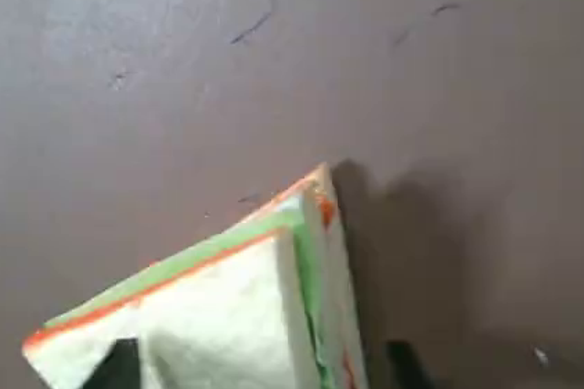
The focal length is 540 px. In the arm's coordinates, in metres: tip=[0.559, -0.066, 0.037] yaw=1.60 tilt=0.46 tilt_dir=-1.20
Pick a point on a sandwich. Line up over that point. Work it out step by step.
Sandwich: at (223, 375)
Going straight down, the gripper lands at: (265, 357)
Gap right in the image ≈ -0.004 m
Gap up in the image ≈ 0.004 m
Image right, in the arm's axes = (cos(yaw), sin(yaw)) = (cos(1.60), sin(1.60)) = (-0.029, 1.000)
Image up, in the arm's axes = (-sin(yaw), cos(yaw)) = (-1.000, -0.029)
Move = gap right * image right + gap up * image up = -0.004 * (-0.029, 1.000) + 0.004 * (-1.000, -0.029) = (-0.004, -0.004) m
Goal = tip + move = (0.559, -0.066) + (-0.004, -0.004) = (0.555, -0.070) m
Distance to move = sqrt((-0.004)^2 + (-0.004)^2) = 0.006 m
Already lined up (within 0.02 m)? 0.006 < 0.02, so yes
